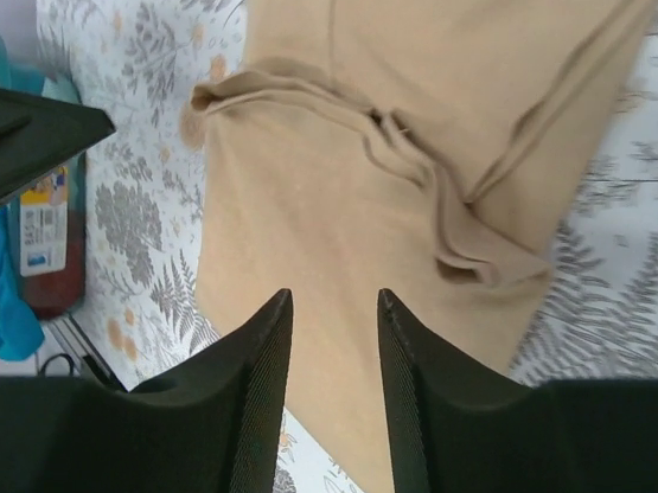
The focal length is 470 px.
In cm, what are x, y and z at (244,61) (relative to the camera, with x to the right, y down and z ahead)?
(-5.2, -11.4, 28.4)

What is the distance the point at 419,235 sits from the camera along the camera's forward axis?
227 mm

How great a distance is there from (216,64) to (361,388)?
0.819ft

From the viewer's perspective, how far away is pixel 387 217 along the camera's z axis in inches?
9.33

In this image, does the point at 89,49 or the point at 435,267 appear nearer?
the point at 435,267

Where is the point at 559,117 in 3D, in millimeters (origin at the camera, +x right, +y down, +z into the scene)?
(95, -53, 189)

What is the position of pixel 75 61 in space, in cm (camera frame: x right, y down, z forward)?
(-28.2, -20.6, 51.5)

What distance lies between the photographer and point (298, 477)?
0.35 m

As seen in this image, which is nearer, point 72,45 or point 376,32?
point 376,32

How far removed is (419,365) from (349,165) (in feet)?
0.57

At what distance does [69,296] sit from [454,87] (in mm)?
550

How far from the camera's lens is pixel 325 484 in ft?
1.08

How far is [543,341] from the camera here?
0.686ft

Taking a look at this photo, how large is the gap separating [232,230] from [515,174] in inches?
7.51

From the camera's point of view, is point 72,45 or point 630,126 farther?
point 72,45

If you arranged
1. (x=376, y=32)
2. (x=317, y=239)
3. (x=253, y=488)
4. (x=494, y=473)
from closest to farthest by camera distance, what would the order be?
(x=494, y=473)
(x=253, y=488)
(x=376, y=32)
(x=317, y=239)

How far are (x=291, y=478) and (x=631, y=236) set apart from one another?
29.3cm

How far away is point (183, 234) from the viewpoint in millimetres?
410

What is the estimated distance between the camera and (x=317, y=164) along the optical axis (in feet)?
0.88

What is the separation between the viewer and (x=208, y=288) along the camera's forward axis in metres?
0.36

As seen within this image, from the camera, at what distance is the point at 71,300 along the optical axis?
58.9cm

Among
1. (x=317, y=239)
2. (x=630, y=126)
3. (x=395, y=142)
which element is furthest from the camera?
(x=317, y=239)

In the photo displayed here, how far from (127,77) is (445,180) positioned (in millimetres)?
366
